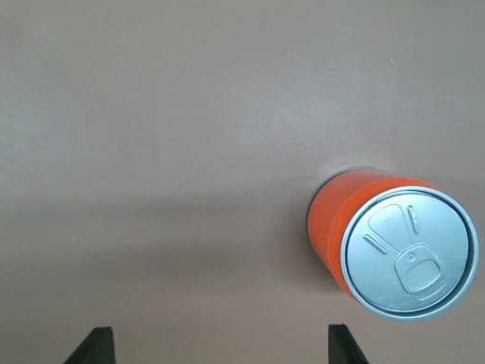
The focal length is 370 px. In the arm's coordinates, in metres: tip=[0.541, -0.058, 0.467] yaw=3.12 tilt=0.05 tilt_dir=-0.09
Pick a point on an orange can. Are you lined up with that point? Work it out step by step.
Orange can: at (397, 243)
Going straight down, the gripper lands at: (249, 201)
Error right in the picture: about 0.183 m
Error up in the picture: about -0.027 m
Picture right, in the arm's axes = (cos(yaw), sin(yaw)) = (cos(3.12), sin(3.12)) = (-1.000, 0.022)
Picture up, in the arm's axes = (-sin(yaw), cos(yaw)) = (-0.022, -1.000)
Move = error right * picture right + error up * picture up = 0.183 * (-1.000, 0.022) + (-0.027) * (-0.022, -1.000) = (-0.182, 0.031) m
Goal = tip + move = (0.541, -0.058) + (-0.182, 0.031) = (0.359, -0.027) m
Distance to move = sqrt((-0.182)^2 + 0.031^2) = 0.185 m
Lined up (within 0.02 m)? 0.185 >= 0.02, so no
